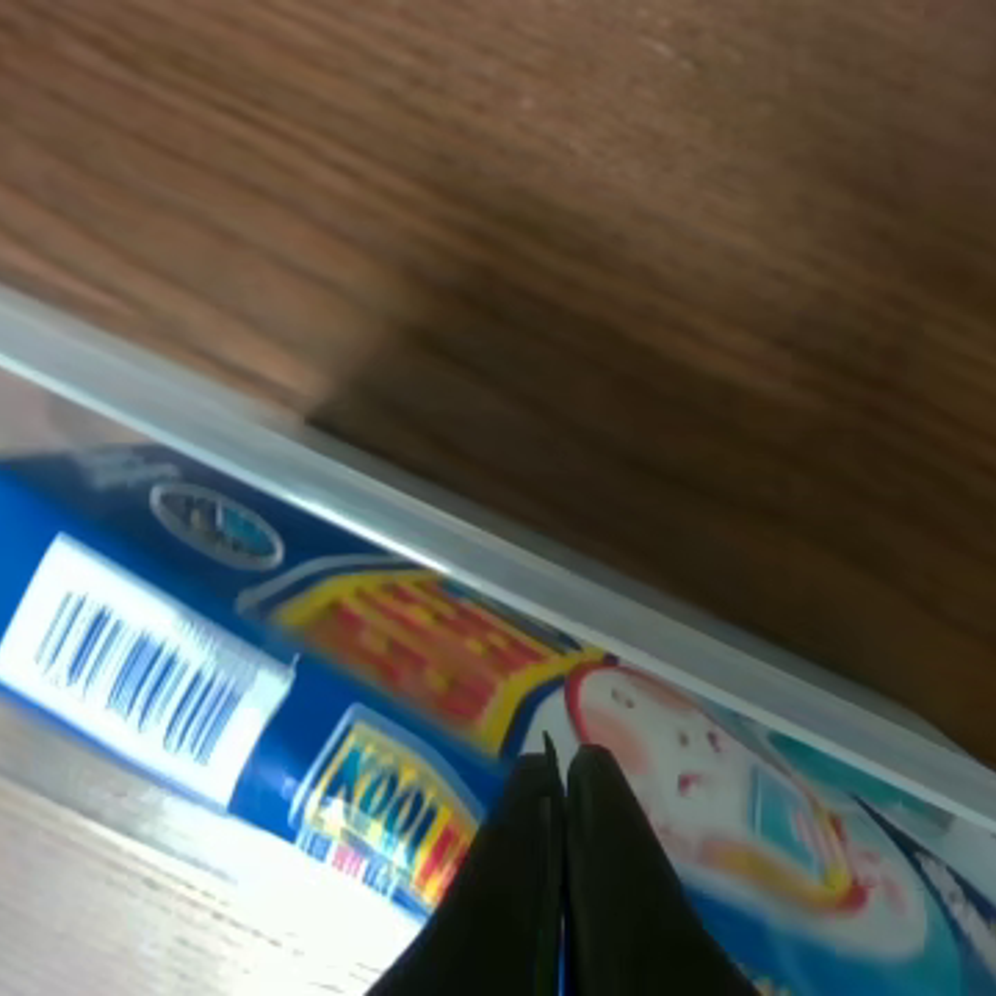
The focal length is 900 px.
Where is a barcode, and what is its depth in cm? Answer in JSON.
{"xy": [161, 687], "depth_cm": 11.2}
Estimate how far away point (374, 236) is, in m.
0.208
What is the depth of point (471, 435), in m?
0.210
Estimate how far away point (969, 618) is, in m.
0.207
